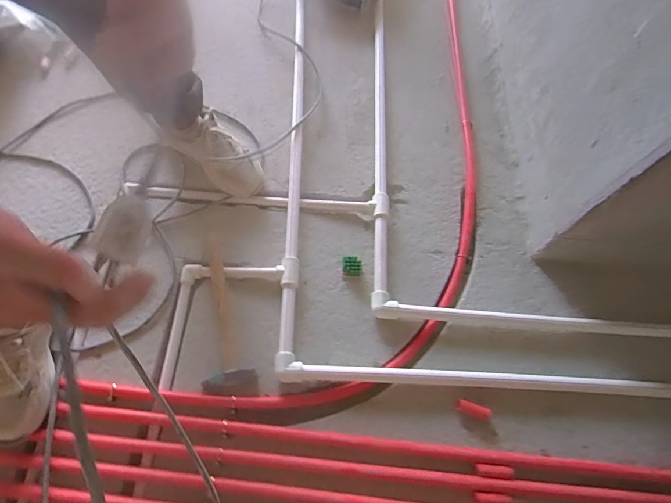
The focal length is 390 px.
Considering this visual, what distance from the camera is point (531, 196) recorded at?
91.1 centimetres

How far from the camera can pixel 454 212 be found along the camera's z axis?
3.076 feet

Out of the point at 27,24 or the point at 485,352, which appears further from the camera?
the point at 27,24

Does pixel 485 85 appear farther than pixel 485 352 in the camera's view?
Yes

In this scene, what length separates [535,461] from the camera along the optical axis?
69.9 centimetres

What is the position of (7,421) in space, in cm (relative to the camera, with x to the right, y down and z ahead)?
(-53.1, 27.6, 58.3)

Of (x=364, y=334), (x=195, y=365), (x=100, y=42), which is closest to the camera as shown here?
(x=100, y=42)

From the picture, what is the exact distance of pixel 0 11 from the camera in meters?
0.996

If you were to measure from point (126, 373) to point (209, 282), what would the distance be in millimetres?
223

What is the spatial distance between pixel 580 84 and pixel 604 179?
22.2cm

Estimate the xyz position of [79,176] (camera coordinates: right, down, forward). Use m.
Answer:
(-0.600, -0.176, 0.863)

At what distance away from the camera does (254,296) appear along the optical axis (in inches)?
30.67

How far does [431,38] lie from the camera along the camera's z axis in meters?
1.229

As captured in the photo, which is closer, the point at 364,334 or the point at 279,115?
the point at 364,334

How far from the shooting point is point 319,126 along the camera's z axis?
3.372 ft

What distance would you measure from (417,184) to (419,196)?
35 millimetres

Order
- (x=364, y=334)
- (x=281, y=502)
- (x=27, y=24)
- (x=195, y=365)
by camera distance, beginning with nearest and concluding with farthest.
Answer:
(x=281, y=502)
(x=195, y=365)
(x=364, y=334)
(x=27, y=24)

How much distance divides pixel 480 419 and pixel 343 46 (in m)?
1.007

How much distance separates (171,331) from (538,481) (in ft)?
2.277

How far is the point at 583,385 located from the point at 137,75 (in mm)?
858

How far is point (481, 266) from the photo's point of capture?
87.2 centimetres

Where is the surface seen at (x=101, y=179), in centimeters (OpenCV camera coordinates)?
(-54.7, -16.9, 86.3)

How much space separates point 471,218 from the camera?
3.027 feet
